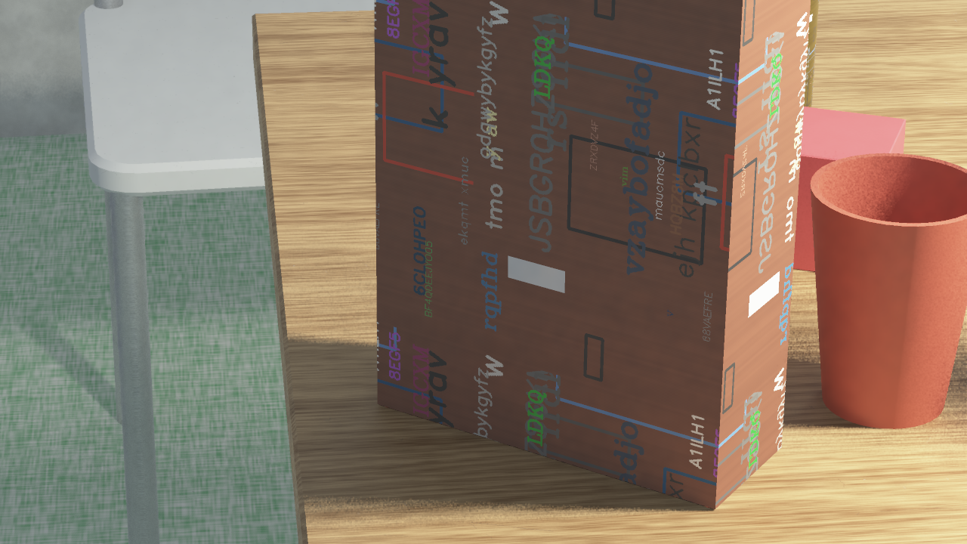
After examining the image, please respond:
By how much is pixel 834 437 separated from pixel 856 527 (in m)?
0.071

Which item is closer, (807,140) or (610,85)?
(610,85)

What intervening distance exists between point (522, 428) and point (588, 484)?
1.53 inches

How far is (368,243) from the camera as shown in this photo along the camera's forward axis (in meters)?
1.284

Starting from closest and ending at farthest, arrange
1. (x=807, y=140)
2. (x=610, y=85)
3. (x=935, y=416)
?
1. (x=610, y=85)
2. (x=935, y=416)
3. (x=807, y=140)

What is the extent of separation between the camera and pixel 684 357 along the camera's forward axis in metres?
1.047

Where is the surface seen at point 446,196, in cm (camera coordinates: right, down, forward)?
(-1.4, -3.0, 108.0)

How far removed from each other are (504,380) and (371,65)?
42.5cm

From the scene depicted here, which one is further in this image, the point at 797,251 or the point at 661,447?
the point at 797,251

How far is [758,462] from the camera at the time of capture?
43.02 inches

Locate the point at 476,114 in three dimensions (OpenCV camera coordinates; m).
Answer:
(-0.003, -0.061, 1.057)

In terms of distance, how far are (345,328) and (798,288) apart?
0.209 meters

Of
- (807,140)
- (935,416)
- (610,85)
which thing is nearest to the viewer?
(610,85)

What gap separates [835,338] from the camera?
1.119 metres

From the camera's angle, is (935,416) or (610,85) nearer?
(610,85)

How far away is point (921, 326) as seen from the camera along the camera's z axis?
110.2 centimetres

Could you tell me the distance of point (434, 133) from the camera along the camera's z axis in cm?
107.1

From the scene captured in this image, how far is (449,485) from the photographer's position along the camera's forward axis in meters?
1.082

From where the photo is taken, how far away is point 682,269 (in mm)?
1032

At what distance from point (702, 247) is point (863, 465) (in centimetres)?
13.6

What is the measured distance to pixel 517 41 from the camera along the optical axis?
3.392 feet

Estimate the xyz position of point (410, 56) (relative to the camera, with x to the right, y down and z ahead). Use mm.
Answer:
(-28, -84, 1064)

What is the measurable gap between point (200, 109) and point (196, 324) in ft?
2.208
